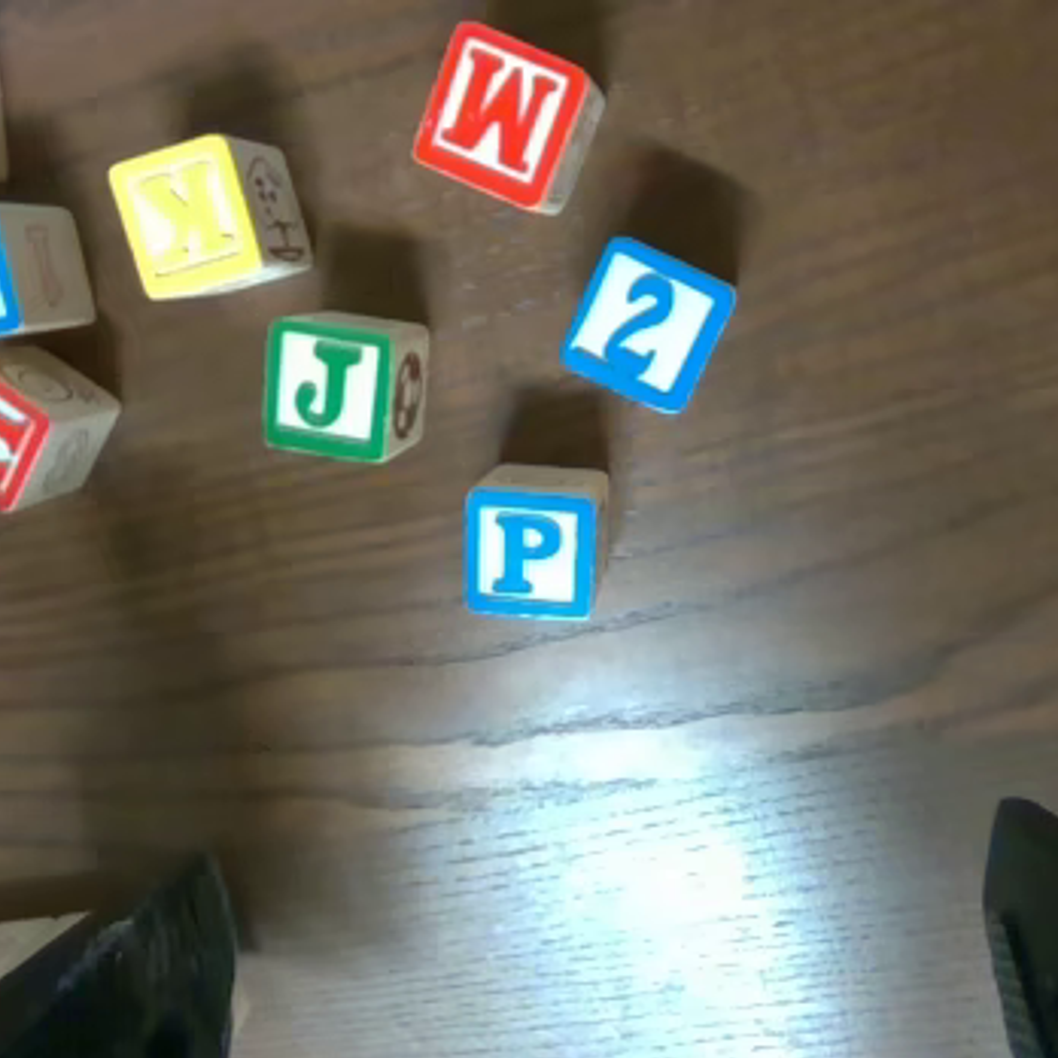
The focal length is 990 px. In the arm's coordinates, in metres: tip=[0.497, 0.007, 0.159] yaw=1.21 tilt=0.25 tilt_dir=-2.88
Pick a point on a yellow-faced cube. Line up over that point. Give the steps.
Yellow-faced cube: at (208, 208)
Spot straight below the gripper: (674, 537)
Gap right in the picture ≈ -0.102 m
Gap up in the picture ≈ 0.079 m
Picture right, in the arm's axes = (cos(yaw), sin(yaw)) = (cos(1.21), sin(1.21)) = (0.353, 0.936)
Picture up, in the arm's axes = (-sin(yaw), cos(yaw)) = (-0.936, 0.353)
Move = gap right × picture right + gap up × picture up = -0.102 × (0.353, 0.936) + 0.079 × (-0.936, 0.353) = (-0.110, -0.068) m
New position = tip + move = (0.497, 0.007) + (-0.110, -0.068) = (0.387, -0.061) m
Length of the move = √((-0.110)² + (-0.068)²) = 0.129 m
Lined up to begin with (within 0.02 m)? 0.129 ≥ 0.02, so no
